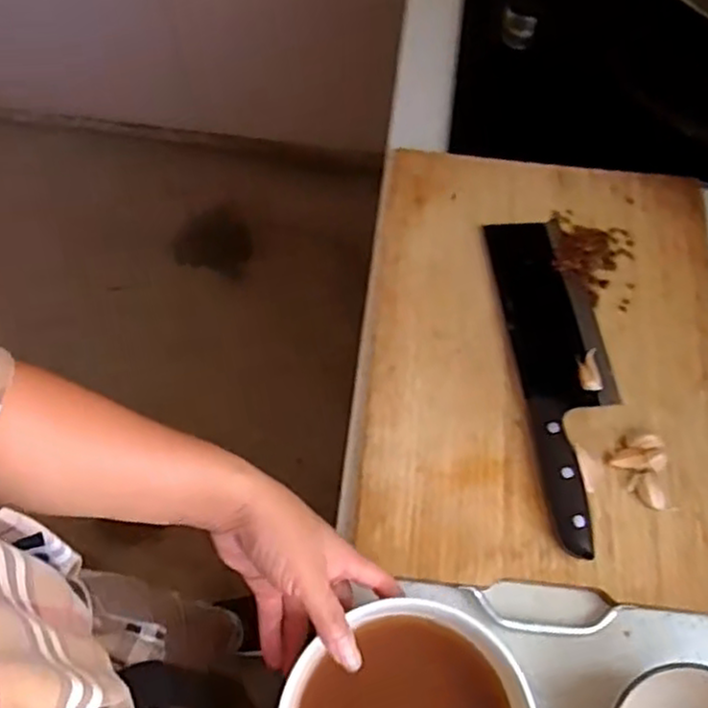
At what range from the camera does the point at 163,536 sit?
127.0cm

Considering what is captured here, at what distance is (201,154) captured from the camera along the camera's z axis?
1.61 meters

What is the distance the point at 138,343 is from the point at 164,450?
3.692 ft

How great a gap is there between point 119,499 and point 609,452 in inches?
14.66

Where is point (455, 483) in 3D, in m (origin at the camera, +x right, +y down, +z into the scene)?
(0.079, 0.102, 0.563)

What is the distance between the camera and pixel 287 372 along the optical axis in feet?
4.69

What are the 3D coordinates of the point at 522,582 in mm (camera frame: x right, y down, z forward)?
(128, 174, 546)

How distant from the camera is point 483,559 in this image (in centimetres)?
53.6

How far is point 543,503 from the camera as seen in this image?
0.56 m

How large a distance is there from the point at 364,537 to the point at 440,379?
0.14 metres

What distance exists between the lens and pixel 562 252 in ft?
2.11

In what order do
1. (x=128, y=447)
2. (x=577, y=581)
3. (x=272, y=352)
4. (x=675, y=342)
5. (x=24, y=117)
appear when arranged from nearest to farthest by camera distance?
(x=128, y=447) → (x=577, y=581) → (x=675, y=342) → (x=272, y=352) → (x=24, y=117)

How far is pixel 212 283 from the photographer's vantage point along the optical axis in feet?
4.95

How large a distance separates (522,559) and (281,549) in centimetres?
20.4

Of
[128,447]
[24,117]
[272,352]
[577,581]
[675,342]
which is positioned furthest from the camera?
[24,117]

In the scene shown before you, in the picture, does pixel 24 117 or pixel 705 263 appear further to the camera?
pixel 24 117

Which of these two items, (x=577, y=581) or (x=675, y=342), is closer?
(x=577, y=581)

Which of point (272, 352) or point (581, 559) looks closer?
point (581, 559)

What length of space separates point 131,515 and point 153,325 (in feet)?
3.70

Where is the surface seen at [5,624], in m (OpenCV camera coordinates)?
(-0.116, 0.090, 0.240)

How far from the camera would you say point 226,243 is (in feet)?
4.99

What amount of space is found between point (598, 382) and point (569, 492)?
0.10 meters

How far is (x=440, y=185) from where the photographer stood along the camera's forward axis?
671 mm
